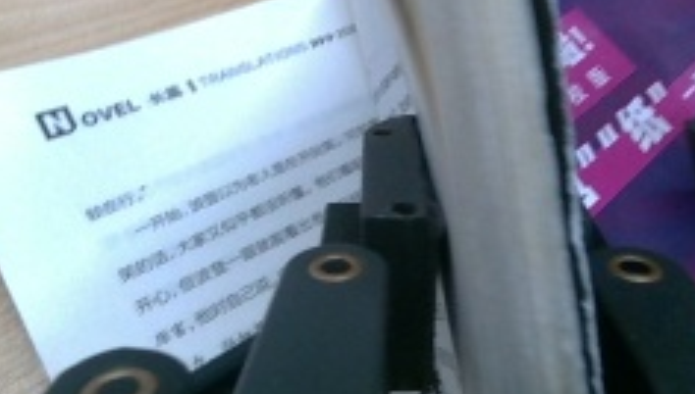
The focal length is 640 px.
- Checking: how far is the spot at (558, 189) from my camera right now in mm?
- 63 millimetres
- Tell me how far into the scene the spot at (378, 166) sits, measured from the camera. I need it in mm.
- 94 millimetres
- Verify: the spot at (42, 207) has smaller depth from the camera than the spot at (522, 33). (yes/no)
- no
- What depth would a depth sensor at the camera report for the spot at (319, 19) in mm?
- 163 millimetres
